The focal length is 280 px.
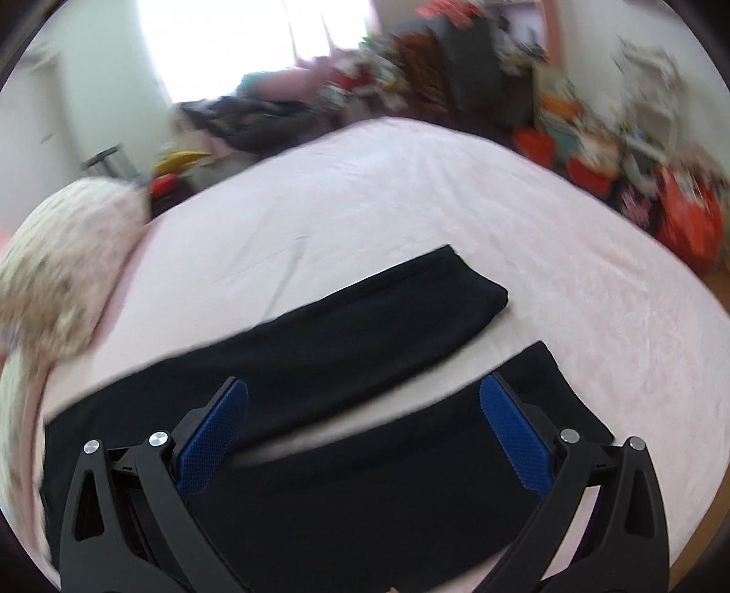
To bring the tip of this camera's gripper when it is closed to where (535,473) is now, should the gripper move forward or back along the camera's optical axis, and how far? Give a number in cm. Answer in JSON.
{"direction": "back", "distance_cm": 7.1}

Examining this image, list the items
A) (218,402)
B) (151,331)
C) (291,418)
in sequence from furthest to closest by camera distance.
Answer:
(151,331)
(291,418)
(218,402)

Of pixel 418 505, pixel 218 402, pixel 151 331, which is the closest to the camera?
pixel 218 402

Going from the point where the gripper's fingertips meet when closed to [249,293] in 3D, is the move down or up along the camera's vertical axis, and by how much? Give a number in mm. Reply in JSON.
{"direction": "up", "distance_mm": 41}

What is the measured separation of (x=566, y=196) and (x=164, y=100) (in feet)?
8.07

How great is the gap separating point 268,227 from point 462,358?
473 mm

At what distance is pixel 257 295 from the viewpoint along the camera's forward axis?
16.43 inches

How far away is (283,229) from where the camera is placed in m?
0.54

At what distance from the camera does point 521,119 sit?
1501mm

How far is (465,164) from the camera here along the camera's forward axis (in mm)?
561

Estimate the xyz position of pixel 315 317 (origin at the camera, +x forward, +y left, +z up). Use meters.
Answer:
(0.344, 0.059, -0.025)

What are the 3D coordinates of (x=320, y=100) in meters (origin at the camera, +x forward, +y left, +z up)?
(1.429, 0.267, 1.222)

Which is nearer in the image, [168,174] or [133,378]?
[133,378]

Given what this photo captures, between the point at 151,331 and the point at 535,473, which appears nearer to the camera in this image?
the point at 535,473

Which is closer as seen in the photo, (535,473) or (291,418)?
(535,473)

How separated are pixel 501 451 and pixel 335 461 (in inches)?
5.74

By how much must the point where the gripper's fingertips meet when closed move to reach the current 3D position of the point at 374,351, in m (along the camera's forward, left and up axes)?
(0.161, -0.010, -0.021)

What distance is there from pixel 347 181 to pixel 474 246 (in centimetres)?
37.8

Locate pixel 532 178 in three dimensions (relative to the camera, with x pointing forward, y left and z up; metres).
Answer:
(0.464, -0.345, 0.242)

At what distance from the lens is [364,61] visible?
1.43m

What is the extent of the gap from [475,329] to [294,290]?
25.6 cm

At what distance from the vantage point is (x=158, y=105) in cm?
131.0

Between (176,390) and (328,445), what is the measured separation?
234 millimetres

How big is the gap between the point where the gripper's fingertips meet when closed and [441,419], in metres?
0.14

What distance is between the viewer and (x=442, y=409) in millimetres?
234

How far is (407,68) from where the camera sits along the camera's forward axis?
4.531 ft

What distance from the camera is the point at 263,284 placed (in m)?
0.43
